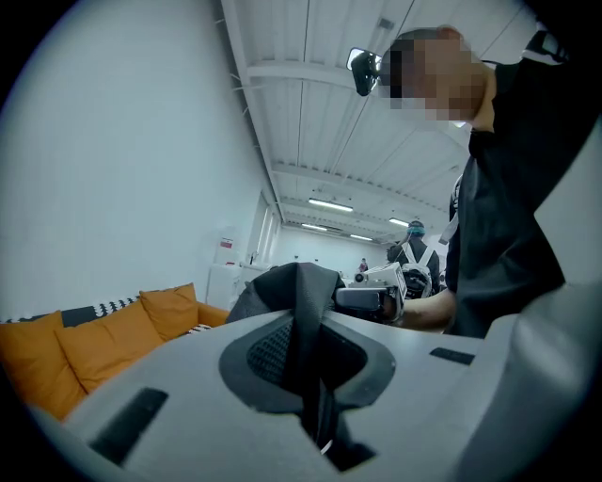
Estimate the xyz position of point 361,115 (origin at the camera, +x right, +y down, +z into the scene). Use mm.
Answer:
(673, -1399, 1213)

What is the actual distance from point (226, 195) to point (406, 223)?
404.6 cm

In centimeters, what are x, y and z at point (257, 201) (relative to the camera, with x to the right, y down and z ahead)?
(-84.6, -73.4, 260.3)

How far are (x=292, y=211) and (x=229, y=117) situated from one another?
3434mm

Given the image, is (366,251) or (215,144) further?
(366,251)

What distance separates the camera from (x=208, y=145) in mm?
948

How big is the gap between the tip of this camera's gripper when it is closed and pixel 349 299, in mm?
91

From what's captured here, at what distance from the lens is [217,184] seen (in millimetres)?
1262

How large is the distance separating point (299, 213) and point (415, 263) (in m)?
3.772

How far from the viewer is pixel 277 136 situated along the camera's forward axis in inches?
70.06

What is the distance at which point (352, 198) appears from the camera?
3.337m

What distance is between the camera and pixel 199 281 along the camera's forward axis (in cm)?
120.8

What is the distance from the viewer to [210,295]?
131.7cm

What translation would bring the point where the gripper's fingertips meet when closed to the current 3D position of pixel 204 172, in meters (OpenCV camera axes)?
(-0.845, -0.637, 0.911)

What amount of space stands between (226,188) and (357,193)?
2727 millimetres

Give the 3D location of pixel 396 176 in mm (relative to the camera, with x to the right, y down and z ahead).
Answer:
(1660, -1115, 2093)

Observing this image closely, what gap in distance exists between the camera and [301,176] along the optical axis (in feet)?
8.161

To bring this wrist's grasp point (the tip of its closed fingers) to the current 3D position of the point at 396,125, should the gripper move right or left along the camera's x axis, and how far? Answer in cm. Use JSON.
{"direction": "right", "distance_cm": 108.6}

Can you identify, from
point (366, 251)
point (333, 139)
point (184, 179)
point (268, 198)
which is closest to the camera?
point (184, 179)

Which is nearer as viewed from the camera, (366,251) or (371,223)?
(371,223)

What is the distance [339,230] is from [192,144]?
4.337 meters

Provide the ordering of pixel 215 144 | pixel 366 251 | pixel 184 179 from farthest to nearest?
pixel 366 251 > pixel 215 144 > pixel 184 179

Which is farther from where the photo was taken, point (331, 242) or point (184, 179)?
point (331, 242)

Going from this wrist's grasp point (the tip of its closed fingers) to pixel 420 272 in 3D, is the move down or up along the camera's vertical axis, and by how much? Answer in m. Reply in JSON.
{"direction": "down", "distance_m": 0.203}

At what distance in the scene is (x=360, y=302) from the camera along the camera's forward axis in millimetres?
175

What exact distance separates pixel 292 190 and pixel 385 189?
2.229 meters

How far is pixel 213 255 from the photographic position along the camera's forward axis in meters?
1.437
